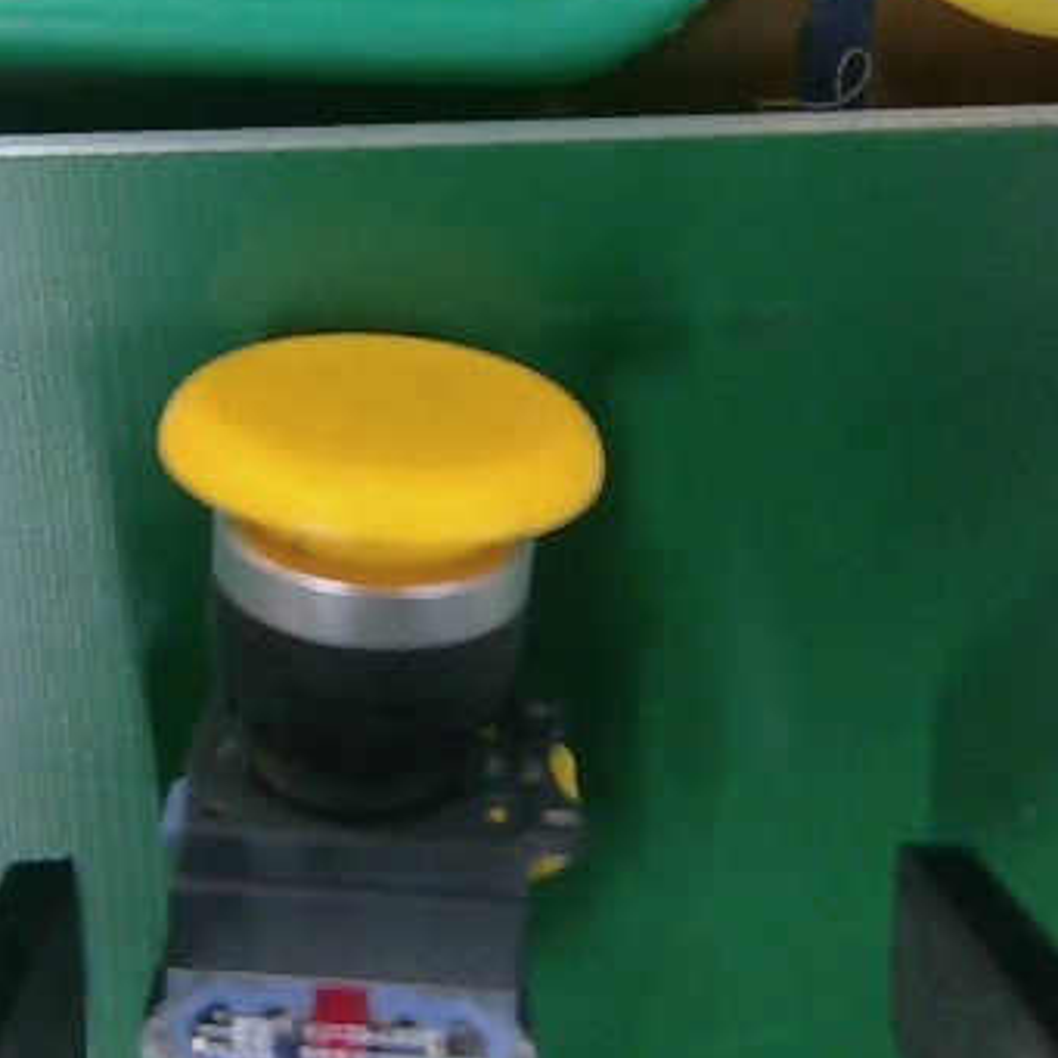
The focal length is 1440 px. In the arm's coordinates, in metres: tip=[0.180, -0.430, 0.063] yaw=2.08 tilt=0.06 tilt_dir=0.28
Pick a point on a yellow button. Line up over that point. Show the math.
Yellow button: at (389, 460)
Spot straight below the gripper: (478, 894)
Offset right in the image ≈ -0.009 m
Offset up in the image ≈ 0.055 m
Image right, in the arm's axes = (cos(yaw), sin(yaw)) = (cos(2.08), sin(2.08)) = (-0.487, 0.873)
Image up, in the arm's axes = (-sin(yaw), cos(yaw)) = (-0.873, -0.487)
Move = offset right × image right + offset up × image up = -0.009 × (-0.487, 0.873) + 0.055 × (-0.873, -0.487) = (-0.044, -0.035) m
Goal = tip + move = (0.180, -0.430) + (-0.044, -0.035) = (0.136, -0.465) m
Distance to move = √((-0.044)² + (-0.035)²) = 0.056 m
Lined up already (within 0.02 m)? 0.056 ≥ 0.02, so no
